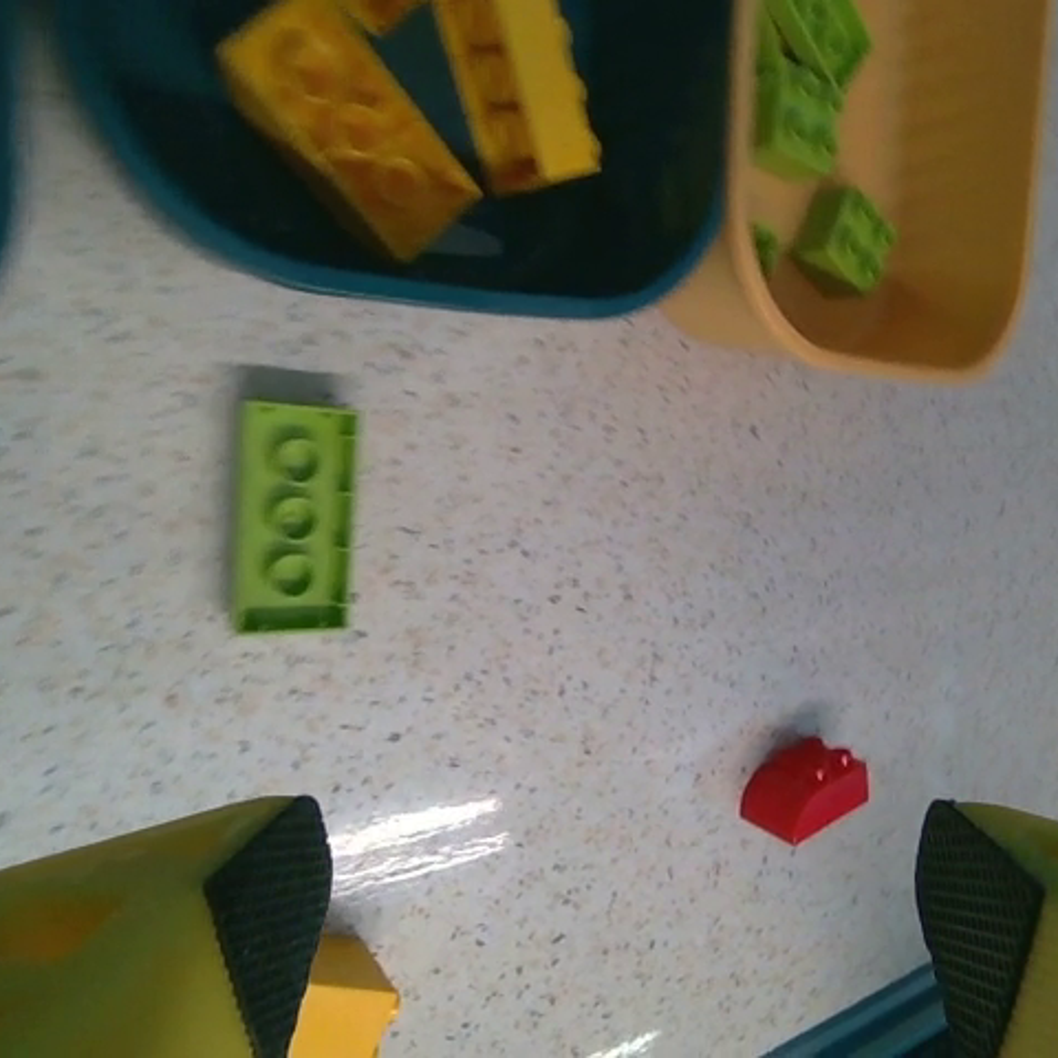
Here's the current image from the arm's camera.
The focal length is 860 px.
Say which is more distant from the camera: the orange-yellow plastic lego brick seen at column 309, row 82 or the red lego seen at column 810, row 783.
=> the red lego
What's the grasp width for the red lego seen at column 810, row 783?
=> 3.4 cm
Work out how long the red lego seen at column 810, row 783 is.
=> 5.1 cm
